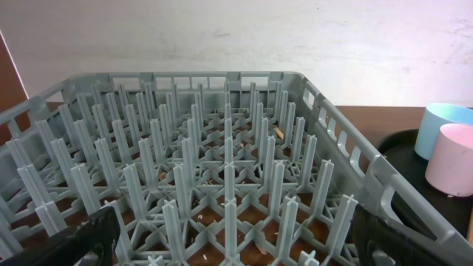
The left-right offset of the pink cup with respect to the end effector is 0.297 metres to the right.
Looking down the gripper's axis, the fingertips are behind the pink cup by 0.205 metres.
